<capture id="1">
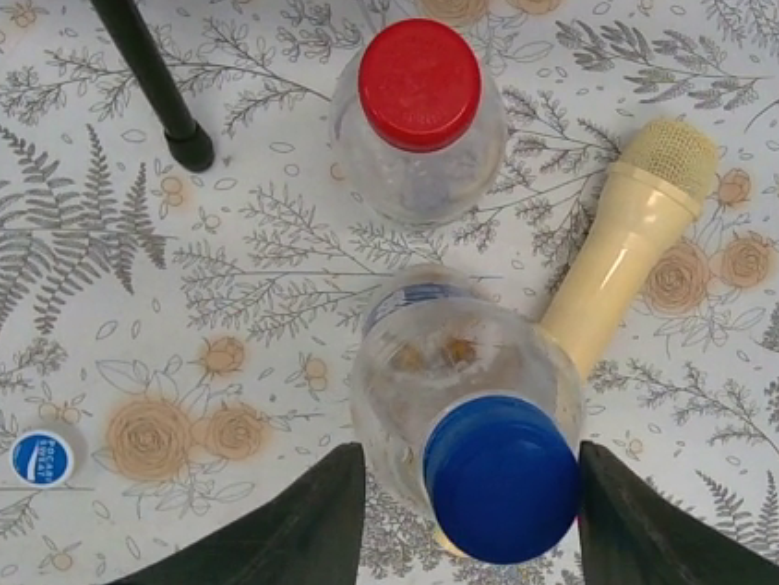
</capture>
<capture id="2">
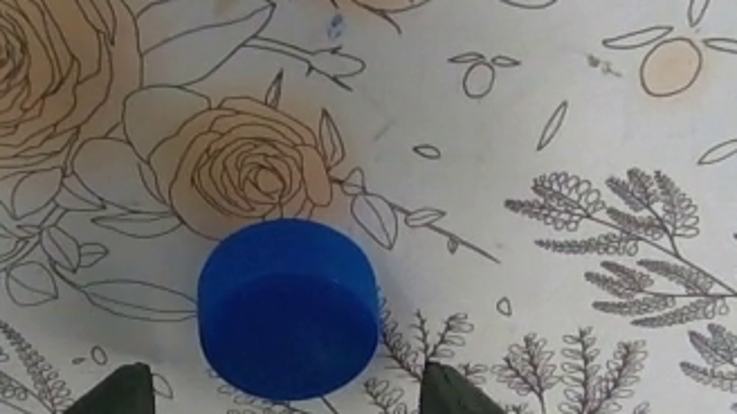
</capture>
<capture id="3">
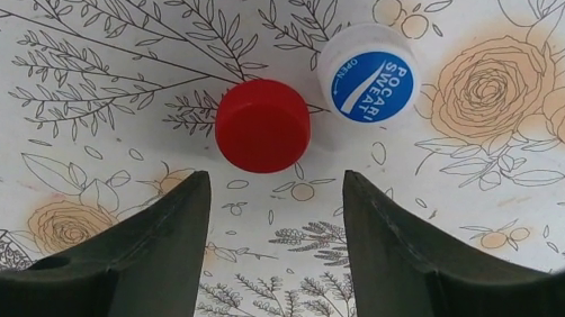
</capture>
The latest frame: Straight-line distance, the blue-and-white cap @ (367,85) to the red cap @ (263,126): 0.035 metres.
